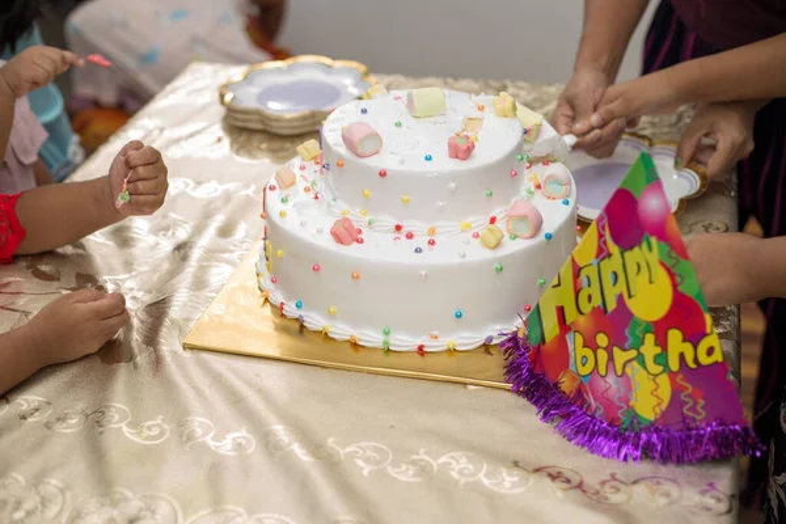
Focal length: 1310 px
Query: Give the true size of the gold rimmed plate at (292, 92) along its longest axis.
Result: around 165 mm
Query: Measured side to side, is the birthday cake at (419, 222) larger than 180 mm? True or false?
Result: true
Query: Looking at this picture, how long is the cake bottom tier at (406, 284)?
Result: around 226 mm
Query: Work out how far the party hat at (632, 342) is from the gold cake board at (317, 349).
Result: around 264 mm
